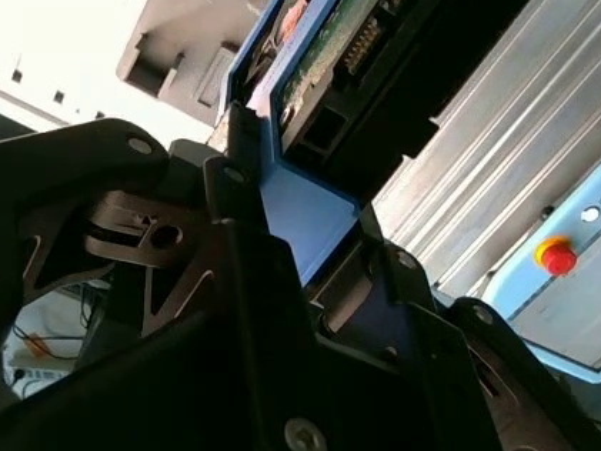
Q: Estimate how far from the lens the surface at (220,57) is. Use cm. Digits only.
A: 46.9
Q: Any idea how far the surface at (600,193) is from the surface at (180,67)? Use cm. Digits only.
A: 39.6
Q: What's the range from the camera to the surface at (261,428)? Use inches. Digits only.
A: 2.6
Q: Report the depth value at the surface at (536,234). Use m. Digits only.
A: 0.563
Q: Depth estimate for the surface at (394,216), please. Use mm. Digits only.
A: 588
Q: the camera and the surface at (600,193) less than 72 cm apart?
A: yes
